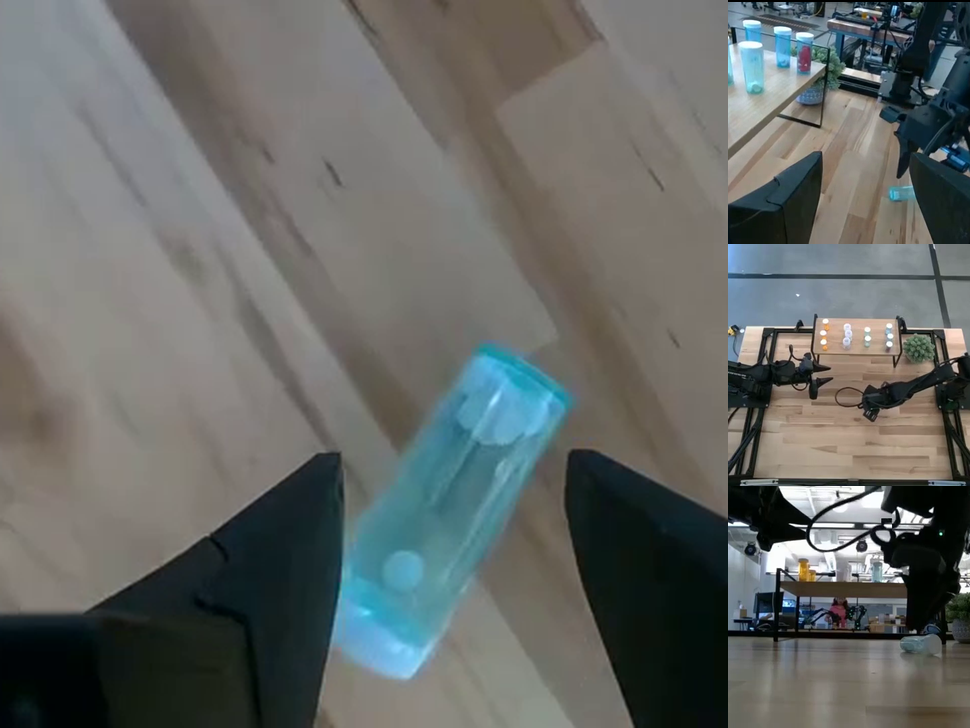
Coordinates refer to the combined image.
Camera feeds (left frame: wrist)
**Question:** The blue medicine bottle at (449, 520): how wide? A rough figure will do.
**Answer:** It measures about 2 centimetres.

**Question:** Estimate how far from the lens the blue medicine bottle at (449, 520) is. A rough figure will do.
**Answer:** Maybe 13 centimetres.

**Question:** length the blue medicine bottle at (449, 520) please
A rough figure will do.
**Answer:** close to 7 centimetres

